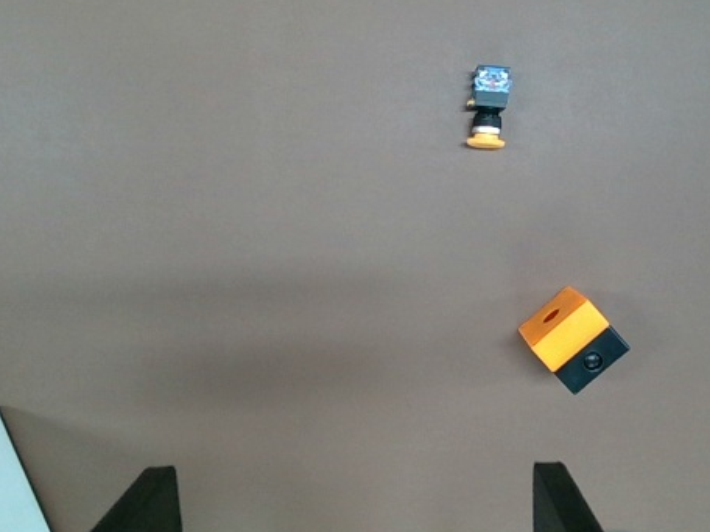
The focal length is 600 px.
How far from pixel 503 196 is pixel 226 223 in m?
0.29

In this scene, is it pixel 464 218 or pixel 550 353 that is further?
pixel 464 218

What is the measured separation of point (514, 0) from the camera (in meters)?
0.59

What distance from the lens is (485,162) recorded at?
0.61 m

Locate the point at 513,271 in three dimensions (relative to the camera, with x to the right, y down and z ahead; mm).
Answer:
(168, 6, 630)

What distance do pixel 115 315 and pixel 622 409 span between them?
1.849 feet

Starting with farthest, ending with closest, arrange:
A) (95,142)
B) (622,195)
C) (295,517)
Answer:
(295,517)
(95,142)
(622,195)

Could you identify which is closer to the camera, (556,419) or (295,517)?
(556,419)

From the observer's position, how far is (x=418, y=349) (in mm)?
653

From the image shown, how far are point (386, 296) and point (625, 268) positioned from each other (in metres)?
0.25

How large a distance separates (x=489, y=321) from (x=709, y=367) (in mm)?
245

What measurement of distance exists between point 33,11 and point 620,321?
69.3cm

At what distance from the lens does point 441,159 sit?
61.8 centimetres

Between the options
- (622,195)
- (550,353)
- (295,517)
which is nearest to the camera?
(550,353)

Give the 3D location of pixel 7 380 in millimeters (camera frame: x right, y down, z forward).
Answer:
(-388, 128, 699)

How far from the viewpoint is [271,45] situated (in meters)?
0.62

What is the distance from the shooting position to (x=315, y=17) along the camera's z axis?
60.8 cm

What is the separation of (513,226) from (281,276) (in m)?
0.25

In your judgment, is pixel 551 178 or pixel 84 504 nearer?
pixel 551 178

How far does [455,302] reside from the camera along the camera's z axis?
641 mm

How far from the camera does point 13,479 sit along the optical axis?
68.8 centimetres

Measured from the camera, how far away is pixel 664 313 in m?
0.62

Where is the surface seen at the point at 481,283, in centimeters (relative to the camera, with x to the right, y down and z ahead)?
(13.5, 1.9, 63.5)
